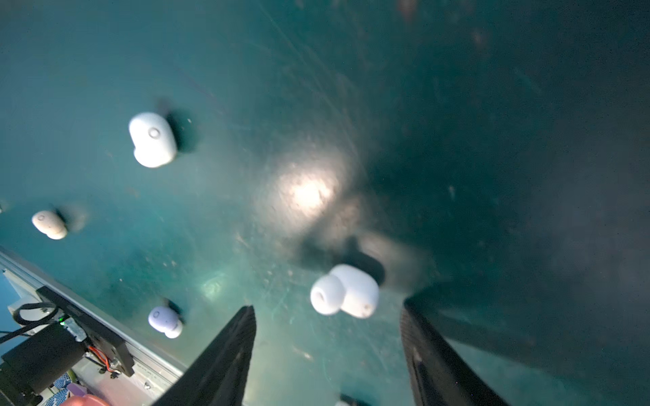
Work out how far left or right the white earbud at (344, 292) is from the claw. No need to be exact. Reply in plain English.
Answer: Around 8 millimeters to the right.
